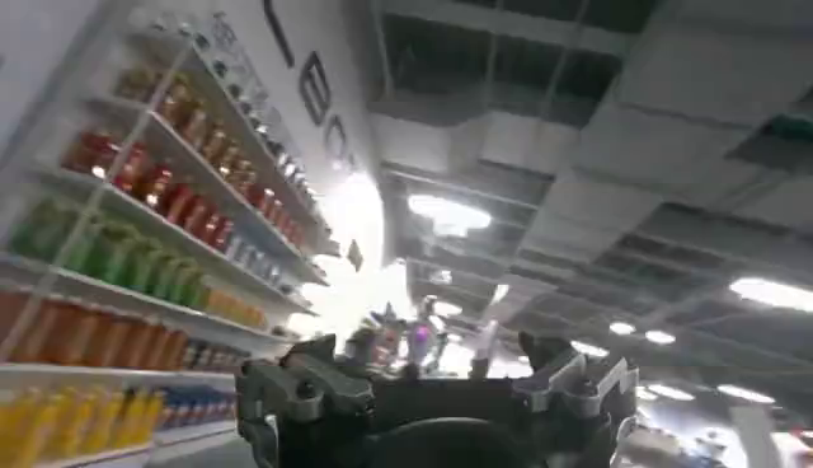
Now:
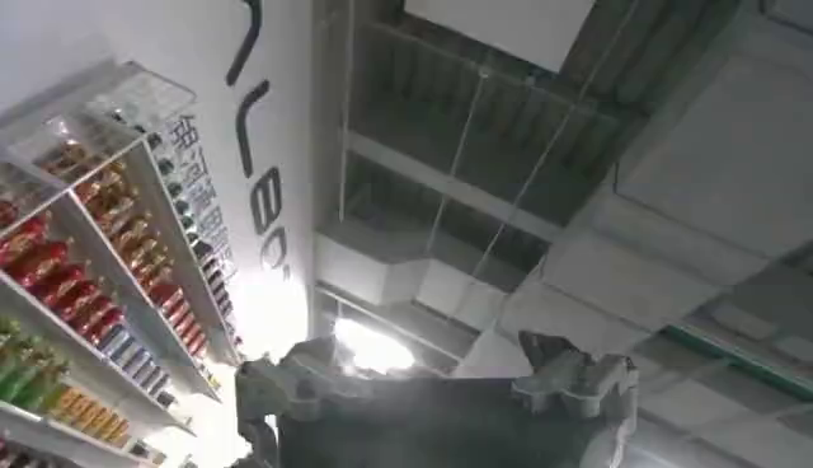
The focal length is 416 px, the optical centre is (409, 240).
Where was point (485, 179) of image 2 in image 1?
[538, 2]
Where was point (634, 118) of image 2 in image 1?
out of view
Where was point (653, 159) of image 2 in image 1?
out of view
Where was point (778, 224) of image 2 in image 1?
out of view
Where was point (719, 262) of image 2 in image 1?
out of view
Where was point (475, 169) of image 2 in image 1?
out of view
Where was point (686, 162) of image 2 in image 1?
out of view
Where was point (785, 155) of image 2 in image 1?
out of view
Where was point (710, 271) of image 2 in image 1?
out of view
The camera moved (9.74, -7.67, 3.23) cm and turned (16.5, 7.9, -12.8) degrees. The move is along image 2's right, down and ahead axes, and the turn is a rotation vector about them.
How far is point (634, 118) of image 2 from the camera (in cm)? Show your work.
Same point in image 1: out of view, so can't triangulate
Estimated depth ≈ 209.5 cm
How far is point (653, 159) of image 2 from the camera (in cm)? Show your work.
Same point in image 1: out of view, so can't triangulate
Estimated depth ≈ 156.7 cm
